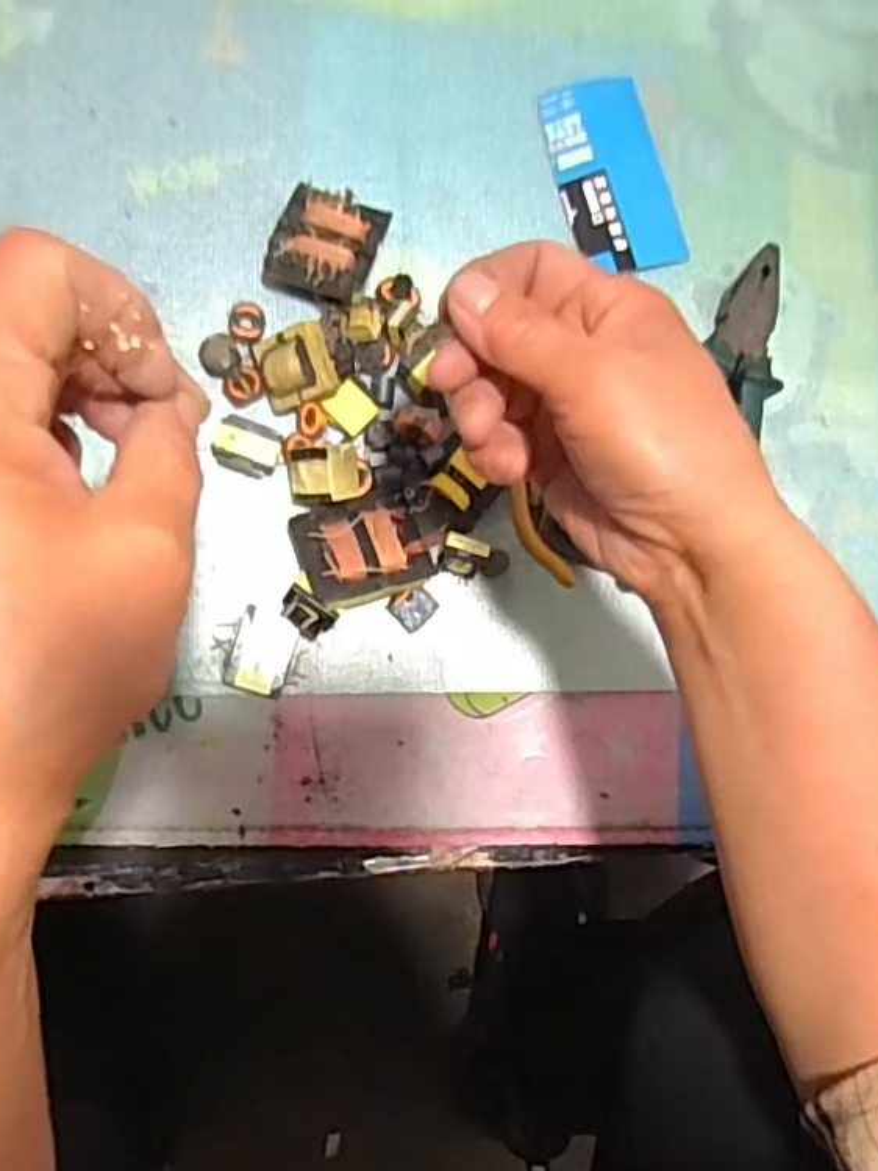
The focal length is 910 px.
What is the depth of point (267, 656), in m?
0.432
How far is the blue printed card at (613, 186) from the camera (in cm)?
49.0
